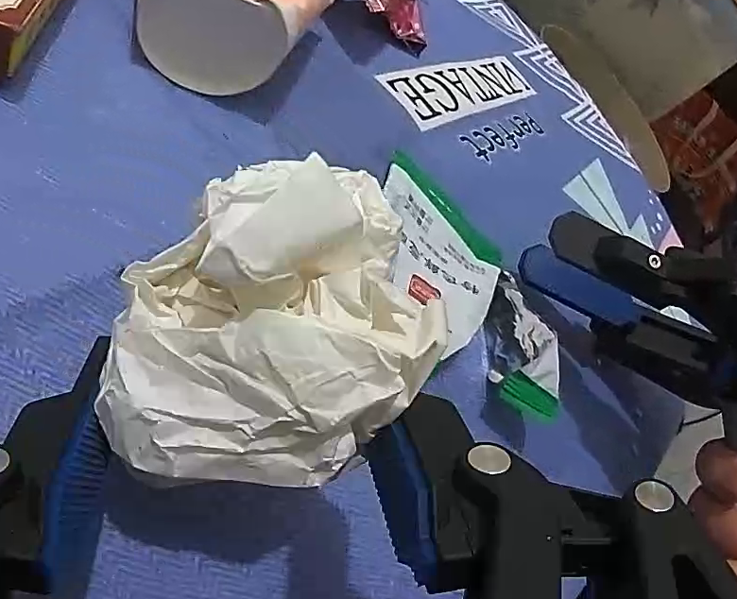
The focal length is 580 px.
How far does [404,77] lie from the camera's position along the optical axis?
27.8cm

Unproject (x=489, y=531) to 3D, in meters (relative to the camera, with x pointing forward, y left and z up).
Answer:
(0.071, -0.017, -0.030)

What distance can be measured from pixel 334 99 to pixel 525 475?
19.1 cm

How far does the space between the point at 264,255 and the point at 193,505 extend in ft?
0.247

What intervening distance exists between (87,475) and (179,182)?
0.353 ft

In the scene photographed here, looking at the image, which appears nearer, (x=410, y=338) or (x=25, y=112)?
(x=410, y=338)

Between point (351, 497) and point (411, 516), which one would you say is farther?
point (351, 497)

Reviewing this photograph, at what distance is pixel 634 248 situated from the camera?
189mm

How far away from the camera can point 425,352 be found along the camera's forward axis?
9.4 centimetres

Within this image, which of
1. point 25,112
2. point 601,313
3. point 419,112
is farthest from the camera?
point 419,112

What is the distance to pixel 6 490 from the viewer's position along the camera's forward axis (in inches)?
2.52

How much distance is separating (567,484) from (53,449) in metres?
0.197

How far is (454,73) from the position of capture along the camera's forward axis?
0.316 meters

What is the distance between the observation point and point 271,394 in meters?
0.083

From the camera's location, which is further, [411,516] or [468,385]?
[468,385]

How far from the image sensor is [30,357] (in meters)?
0.116

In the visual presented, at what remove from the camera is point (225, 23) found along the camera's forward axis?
0.541ft

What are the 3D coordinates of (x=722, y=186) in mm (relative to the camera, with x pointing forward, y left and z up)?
(1209, -878, 228)

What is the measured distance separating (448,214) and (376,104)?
0.066m

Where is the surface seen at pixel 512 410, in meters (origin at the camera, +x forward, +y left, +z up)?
(0.213, -0.055, -0.042)

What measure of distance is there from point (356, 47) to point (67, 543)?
0.847 feet

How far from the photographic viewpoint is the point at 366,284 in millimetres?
93

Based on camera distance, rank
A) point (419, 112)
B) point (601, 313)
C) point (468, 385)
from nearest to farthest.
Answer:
1. point (468, 385)
2. point (601, 313)
3. point (419, 112)
